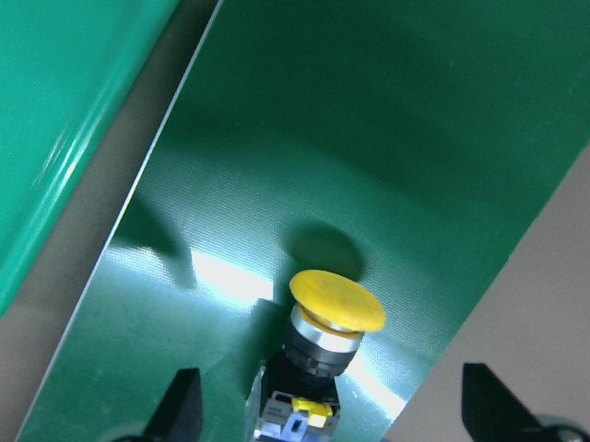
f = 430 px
The gap from the gripper tips to the yellow button located at <335, 298> is around 3 cm.
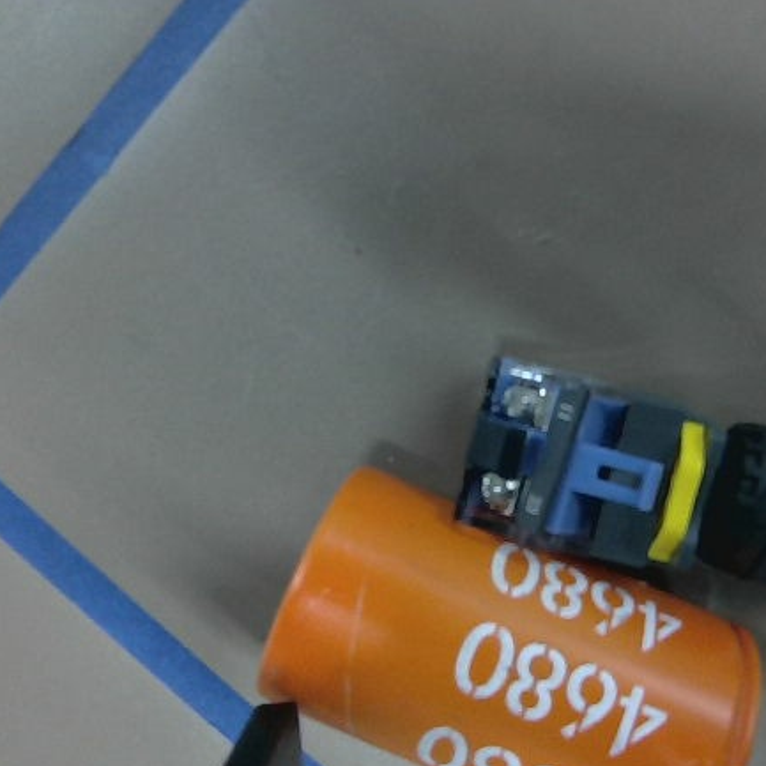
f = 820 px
The gap from the gripper tips to the orange cylinder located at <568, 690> is around 3 cm.
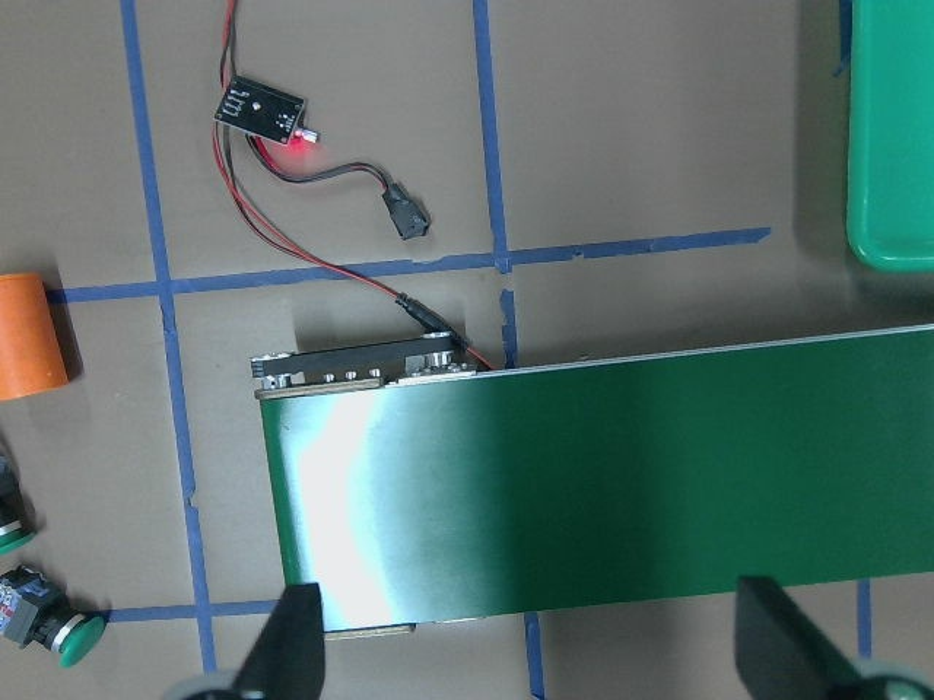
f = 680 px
The gap from the gripper tips to the orange cylinder is around 42 cm.
